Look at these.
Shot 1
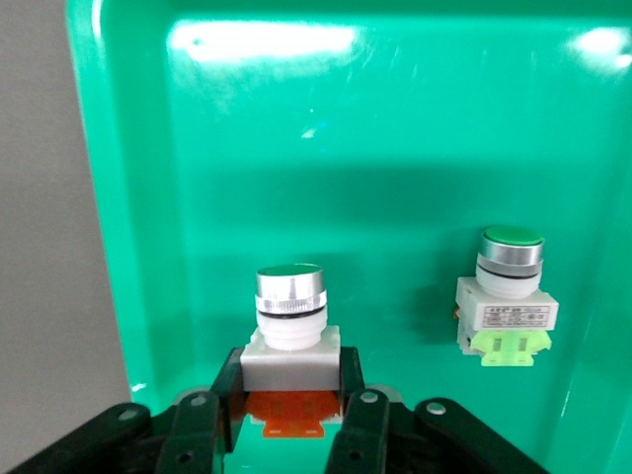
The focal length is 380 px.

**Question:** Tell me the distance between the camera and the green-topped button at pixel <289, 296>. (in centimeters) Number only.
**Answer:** 14.0

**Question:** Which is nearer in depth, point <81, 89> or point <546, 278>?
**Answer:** point <81, 89>

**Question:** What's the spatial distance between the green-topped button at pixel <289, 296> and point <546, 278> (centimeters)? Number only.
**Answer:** 13.8

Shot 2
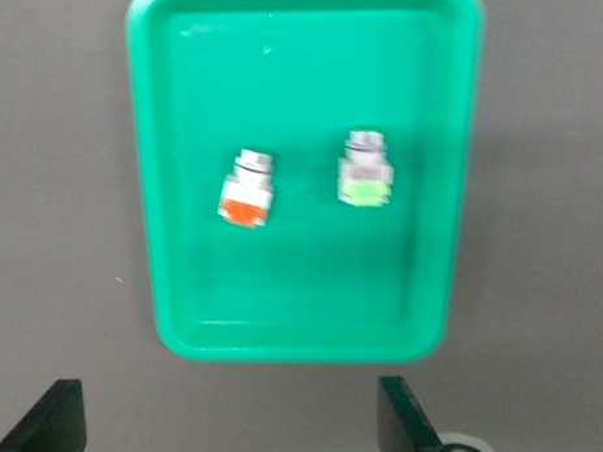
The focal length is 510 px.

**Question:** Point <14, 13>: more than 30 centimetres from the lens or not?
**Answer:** Yep

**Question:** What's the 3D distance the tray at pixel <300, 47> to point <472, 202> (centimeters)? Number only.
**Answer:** 20.3

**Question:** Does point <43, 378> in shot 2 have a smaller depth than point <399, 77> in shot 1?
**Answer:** Nope

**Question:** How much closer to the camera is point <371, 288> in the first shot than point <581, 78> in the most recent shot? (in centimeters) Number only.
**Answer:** 22.5

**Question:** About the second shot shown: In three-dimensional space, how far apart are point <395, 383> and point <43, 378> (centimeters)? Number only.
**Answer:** 48.3

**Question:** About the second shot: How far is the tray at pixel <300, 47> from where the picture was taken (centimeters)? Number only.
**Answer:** 40.4

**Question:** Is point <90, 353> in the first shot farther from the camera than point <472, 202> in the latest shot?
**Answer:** Nope

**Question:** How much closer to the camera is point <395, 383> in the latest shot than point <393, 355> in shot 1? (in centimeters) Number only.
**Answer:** 6.6

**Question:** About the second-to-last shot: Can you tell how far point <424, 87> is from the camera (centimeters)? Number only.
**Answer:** 16.7

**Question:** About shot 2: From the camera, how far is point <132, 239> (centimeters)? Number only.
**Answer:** 45.7

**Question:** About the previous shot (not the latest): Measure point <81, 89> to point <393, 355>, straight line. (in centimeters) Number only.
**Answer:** 19.1

